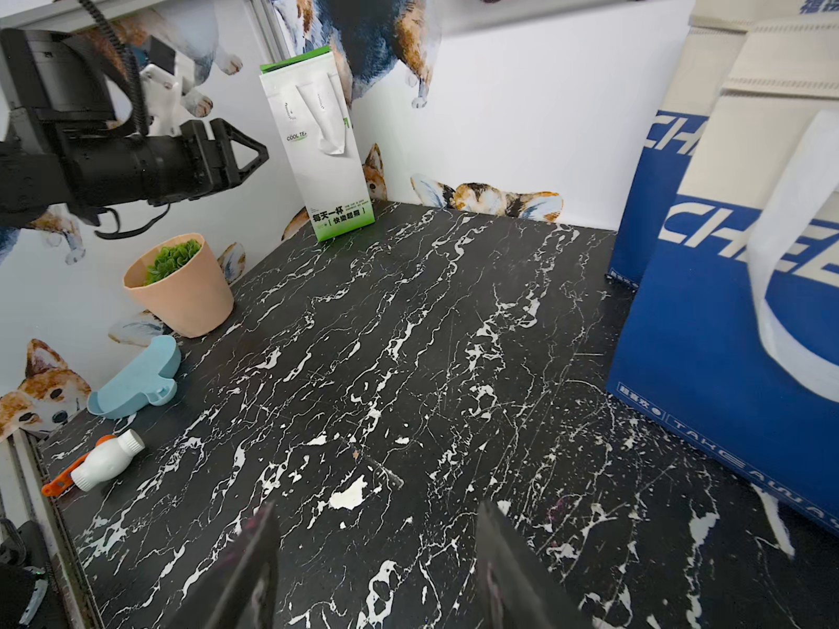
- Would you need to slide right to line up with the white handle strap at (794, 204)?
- Yes
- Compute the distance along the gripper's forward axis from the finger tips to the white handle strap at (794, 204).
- Approximately 12.9cm
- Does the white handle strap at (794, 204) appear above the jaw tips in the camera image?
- Yes
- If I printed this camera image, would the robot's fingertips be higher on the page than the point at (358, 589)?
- Yes
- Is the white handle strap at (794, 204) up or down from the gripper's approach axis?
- Up
